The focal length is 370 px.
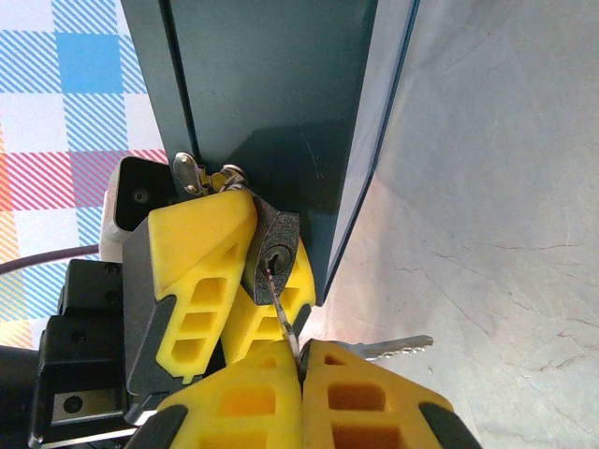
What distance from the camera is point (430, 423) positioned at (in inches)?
2.26

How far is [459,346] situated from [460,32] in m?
0.156

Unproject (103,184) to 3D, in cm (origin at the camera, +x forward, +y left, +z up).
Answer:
(58.3, 30.6, 6.6)

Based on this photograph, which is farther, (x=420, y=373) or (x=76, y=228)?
(x=76, y=228)

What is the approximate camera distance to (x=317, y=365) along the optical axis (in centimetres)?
7.7

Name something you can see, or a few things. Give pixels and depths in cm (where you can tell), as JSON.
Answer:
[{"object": "small black padlock", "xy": [282, 238], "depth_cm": 11.4}, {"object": "thin silvery key", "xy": [292, 340], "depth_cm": 8.9}, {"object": "blue painted tin", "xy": [271, 94]}]

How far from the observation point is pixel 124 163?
0.193 m

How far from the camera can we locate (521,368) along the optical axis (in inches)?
5.92

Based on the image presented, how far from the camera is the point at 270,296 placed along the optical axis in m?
0.118

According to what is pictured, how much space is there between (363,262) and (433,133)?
0.455 ft

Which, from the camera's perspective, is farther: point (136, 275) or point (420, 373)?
point (420, 373)

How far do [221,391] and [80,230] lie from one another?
61.1 centimetres

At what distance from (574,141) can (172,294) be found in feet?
0.450

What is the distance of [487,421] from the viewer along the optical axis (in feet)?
0.567

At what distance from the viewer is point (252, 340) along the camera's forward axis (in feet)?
0.417

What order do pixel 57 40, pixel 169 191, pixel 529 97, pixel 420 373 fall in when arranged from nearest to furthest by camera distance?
1. pixel 529 97
2. pixel 169 191
3. pixel 420 373
4. pixel 57 40

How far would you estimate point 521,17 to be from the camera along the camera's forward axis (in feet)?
0.454

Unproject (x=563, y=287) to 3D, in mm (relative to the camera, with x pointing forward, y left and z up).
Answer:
(129, -95, -22)
